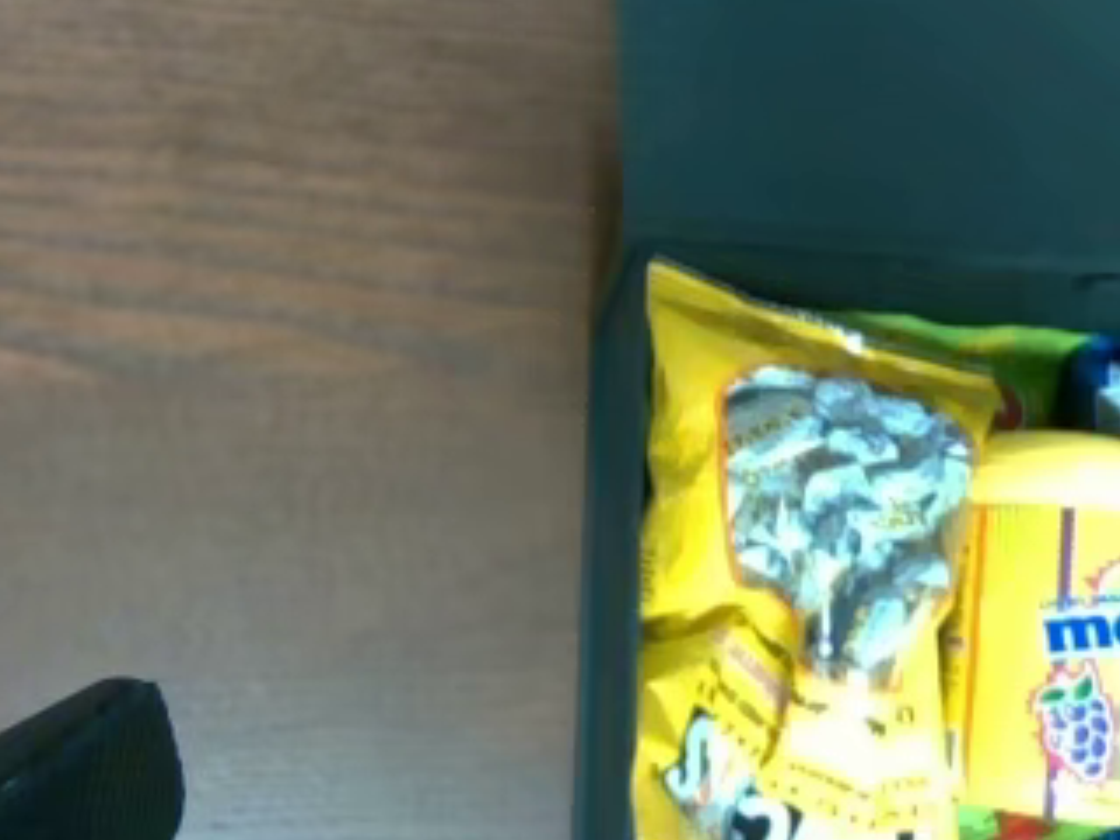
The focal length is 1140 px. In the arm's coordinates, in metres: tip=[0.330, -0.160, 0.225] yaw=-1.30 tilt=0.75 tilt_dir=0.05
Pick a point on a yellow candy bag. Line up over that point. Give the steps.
Yellow candy bag: pixel (813, 432)
Spot straight below the gripper: (517, 687)
Gap right in the picture ≈ 0.062 m
Gap up in the picture ≈ 0.060 m
Picture right, in the arm's axes = (cos(yaw), sin(yaw)) = (cos(-1.30), sin(-1.30)) = (0.267, -0.964)
Picture up, in the arm's axes = (-sin(yaw), cos(yaw)) = (0.964, 0.267)
Move = gap right × picture right + gap up × picture up = 0.062 × (0.267, -0.964) + 0.060 × (0.964, 0.267) = (0.074, -0.044) m
Goal = tip + move = (0.330, -0.160) + (0.074, -0.044) = (0.404, -0.204) m
Distance to move = √(0.074² + (-0.044)²) = 0.086 m
Lined up to begin with (within 0.02 m)? 0.086 ≥ 0.02, so no
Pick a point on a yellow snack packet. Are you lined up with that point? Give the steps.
Yellow snack packet: pixel (1055, 635)
Spot straight below the gripper: (517, 687)
Gap right in the picture ≈ 0.123 m
Gap up in the picture ≈ 0.014 m
Picture right, in the arm's axes = (cos(yaw), sin(yaw)) = (cos(-1.30), sin(-1.30)) = (0.267, -0.964)
Picture up, in the arm's axes = (-sin(yaw), cos(yaw)) = (0.964, 0.267)
Move = gap right × picture right + gap up × picture up = 0.123 × (0.267, -0.964) + 0.014 × (0.964, 0.267) = (0.046, -0.115) m
Goal = tip + move = (0.330, -0.160) + (0.046, -0.115) = (0.376, -0.275) m
Distance to move = √(0.046² + (-0.115)²) = 0.124 m
Lined up (within 0.02 m)? 0.124 ≥ 0.02, so no
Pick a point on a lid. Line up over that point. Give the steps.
Lid: pixel (932, 78)
Spot straight below the gripper: (517, 687)
Gap right in the picture ≈ 0.107 m
Gap up in the picture ≈ 0.168 m
Picture right, in the arm's axes = (cos(yaw), sin(yaw)) = (cos(-1.30), sin(-1.30)) = (0.267, -0.964)
Picture up, in the arm's axes = (-sin(yaw), cos(yaw)) = (0.964, 0.267)
Move = gap right × picture right + gap up × picture up = 0.107 × (0.267, -0.964) + 0.168 × (0.964, 0.267) = (0.191, -0.058) m
Goal = tip + move = (0.330, -0.160) + (0.191, -0.058) = (0.521, -0.218) m
Distance to move = √(0.191² + (-0.058)²) = 0.200 m
Lined up to begin with (within 0.02 m)? 0.200 ≥ 0.02, so no
